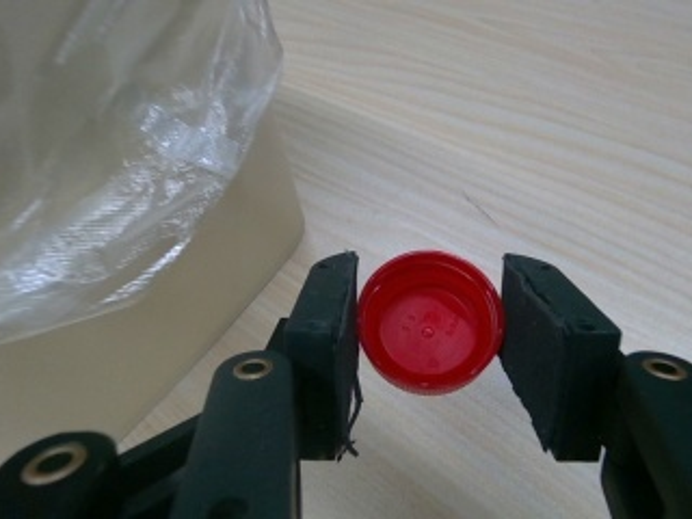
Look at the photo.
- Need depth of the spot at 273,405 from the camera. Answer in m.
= 0.063
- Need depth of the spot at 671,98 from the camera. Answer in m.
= 0.222
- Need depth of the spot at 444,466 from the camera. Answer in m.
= 0.146
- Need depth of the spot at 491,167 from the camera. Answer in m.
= 0.214
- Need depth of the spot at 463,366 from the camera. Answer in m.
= 0.089
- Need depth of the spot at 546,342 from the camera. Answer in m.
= 0.076
